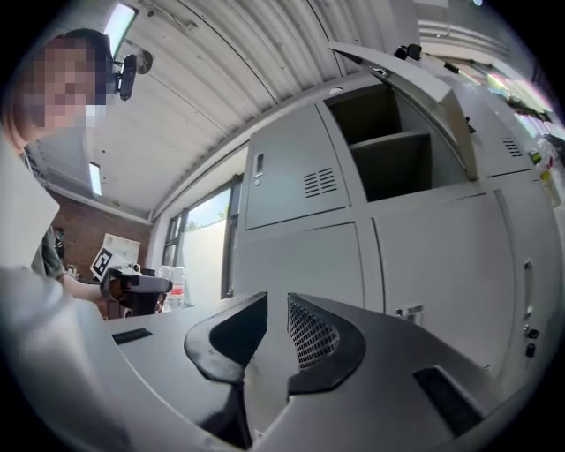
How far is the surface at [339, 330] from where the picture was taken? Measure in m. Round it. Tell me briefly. The surface at [339, 330] lies at roughly 0.05 metres from the camera.
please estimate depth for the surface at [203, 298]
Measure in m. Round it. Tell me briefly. The depth of the surface at [203, 298] is 1.55 metres.
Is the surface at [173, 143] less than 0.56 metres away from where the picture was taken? nope
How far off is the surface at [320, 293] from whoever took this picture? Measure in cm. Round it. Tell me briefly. The depth of the surface at [320, 293] is 21 centimetres.
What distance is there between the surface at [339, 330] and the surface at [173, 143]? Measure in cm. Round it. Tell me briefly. The distance separating the surface at [339, 330] and the surface at [173, 143] is roughly 236 centimetres.
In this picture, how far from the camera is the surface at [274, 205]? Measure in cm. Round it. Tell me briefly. The surface at [274, 205] is at a depth of 32 centimetres.
